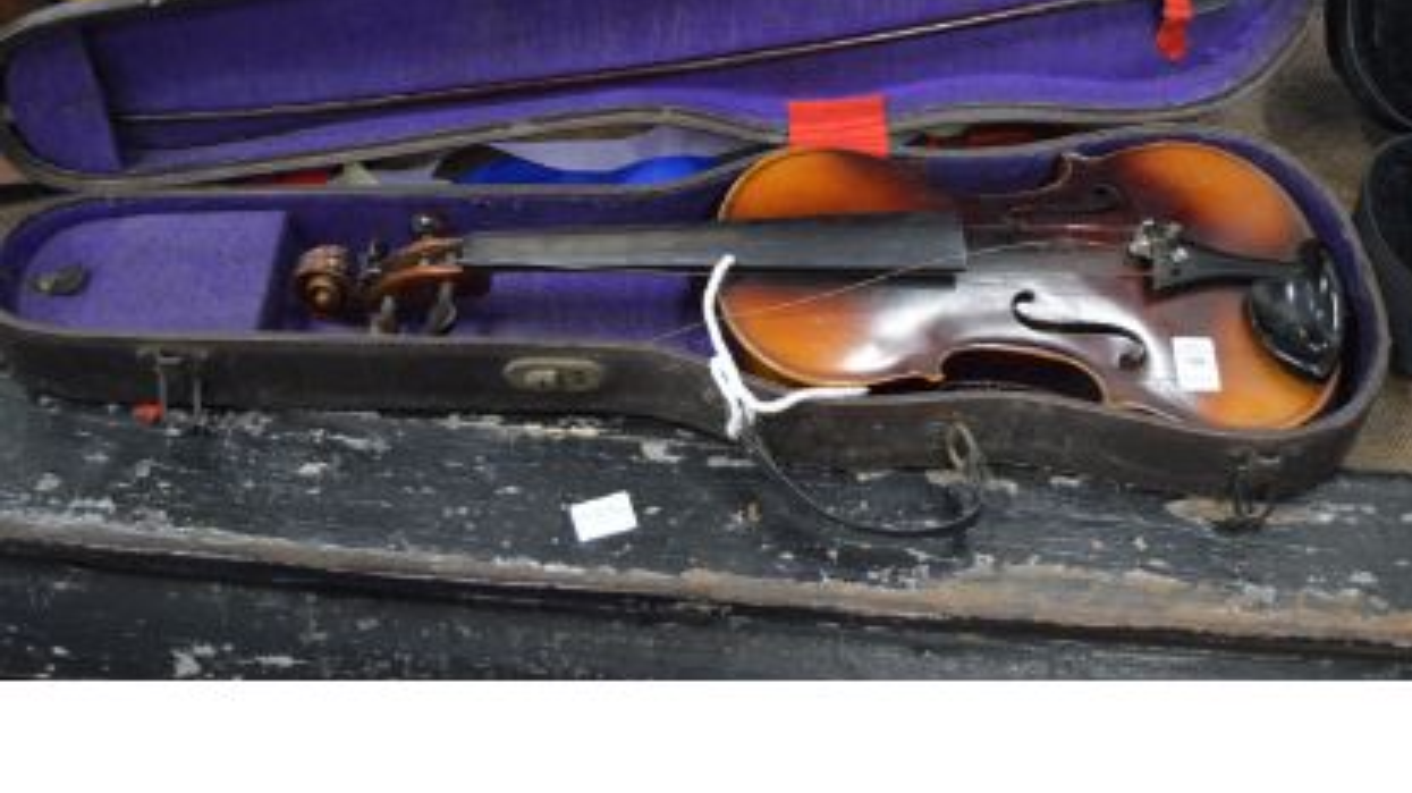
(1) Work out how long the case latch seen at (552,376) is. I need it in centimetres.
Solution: 5.4 cm
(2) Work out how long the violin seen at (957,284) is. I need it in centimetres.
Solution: 59.5 cm
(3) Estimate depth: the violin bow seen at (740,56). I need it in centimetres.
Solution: 132.6 cm
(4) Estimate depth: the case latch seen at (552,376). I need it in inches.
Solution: 48.5 in
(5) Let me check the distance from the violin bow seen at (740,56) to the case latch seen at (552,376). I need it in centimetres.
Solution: 23.2 cm
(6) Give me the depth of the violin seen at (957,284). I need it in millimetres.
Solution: 1258 mm
